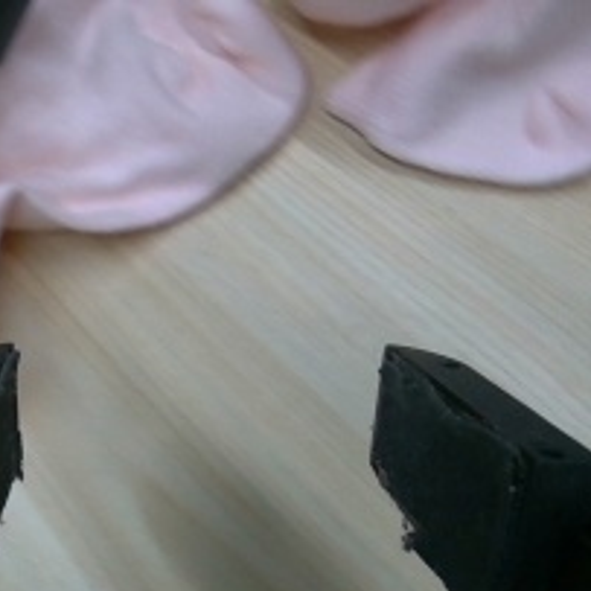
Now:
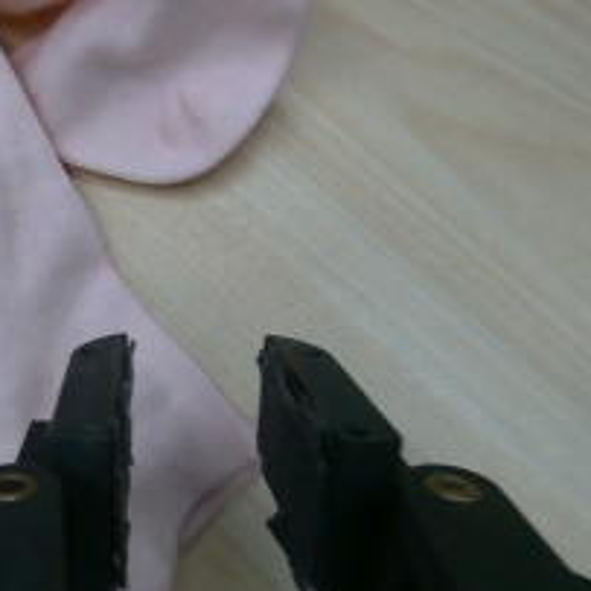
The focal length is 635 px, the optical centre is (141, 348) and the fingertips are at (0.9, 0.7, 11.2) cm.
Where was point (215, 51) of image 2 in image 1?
out of view
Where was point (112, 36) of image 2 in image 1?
[489, 37]
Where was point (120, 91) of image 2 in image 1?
[482, 93]
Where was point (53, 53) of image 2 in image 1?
[419, 58]
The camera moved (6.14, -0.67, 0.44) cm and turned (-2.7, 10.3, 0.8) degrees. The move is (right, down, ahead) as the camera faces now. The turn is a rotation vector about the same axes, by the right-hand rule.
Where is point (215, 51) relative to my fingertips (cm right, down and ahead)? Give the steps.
Same point in image 1: out of view, so can't triangulate
Depth ≈ 16.3 cm
Right of the camera = (x - centre x) · depth / focal length = (215 - 141) · 16.3 / 635 = 1.9 cm
Down from the camera = (y - centre y) · depth / focal length = (51 - 348) · 16.3 / 635 = -7.6 cm
Offset = (right, down, depth) - fingertips = (1.9, -7.6, 16.3) - (0.9, 0.7, 11.2) = (1.0, -8.3, 5.1) cm
Between the fingers? no
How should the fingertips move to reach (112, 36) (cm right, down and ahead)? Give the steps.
Same point in image 1: (489, 37)
Lens distortion: small
Without the rotation = (489, 37) rotated by (2.7, -10.3, -0.8) degrees = (354, 21)
Shift in x = 354 - 112 = 242 px
Pixels from centre = 354 - 141 = 213 px
Depth = (focal length · move right - pixels from centre · move ahead) / shift = (635 · 6.14 - 213 · 0.44) / 242 = (3898.9 - 93.72) / 242 = 3805.18 / 242 = 15.7 cm
Right of the camera = (x - centre x) · depth / focal length = (112 - 141) · 15.7 / 635 = -0.7 cm
Down from the camera = (y - centre y) · depth / focal length = (36 - 348) · 15.7 / 635 = -7.7 cm
Offset = (right, down, depth) - fingertips = (-0.7, -7.7, 15.7) - (0.9, 0.7, 11.2) = (-1.6, -8.4, 4.5) cm
Between the fingers? no
